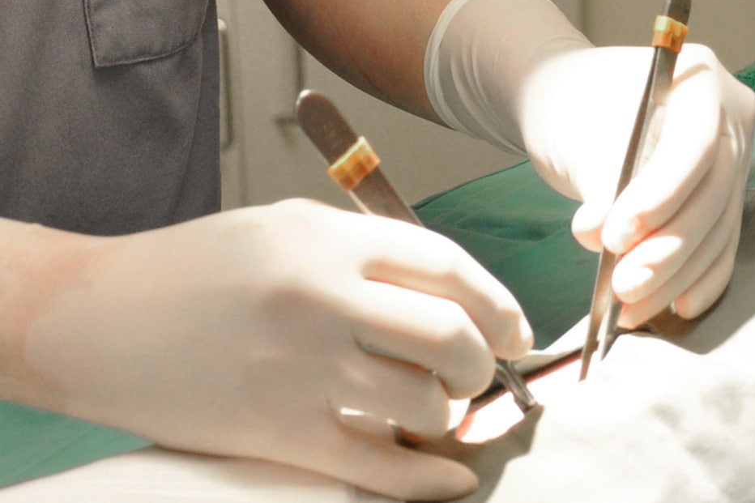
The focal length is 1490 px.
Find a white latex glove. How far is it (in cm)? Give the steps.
Pixel: (589, 137)
Edge pixels: (454, 2), (732, 255)
Apparent size = sqrt((732 - 454)^2 + (255 - 2)^2) = 376 px
Actual size ≈ 14.4 cm
Distance from the camera = focal length * actual size / apparent size = 1490 * 14.4 / 376 = 57.1 cm
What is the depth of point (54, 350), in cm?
45.8
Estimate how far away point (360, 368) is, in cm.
43.9
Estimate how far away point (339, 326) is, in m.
0.439
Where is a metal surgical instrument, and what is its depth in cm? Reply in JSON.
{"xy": [636, 157], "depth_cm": 51.9}
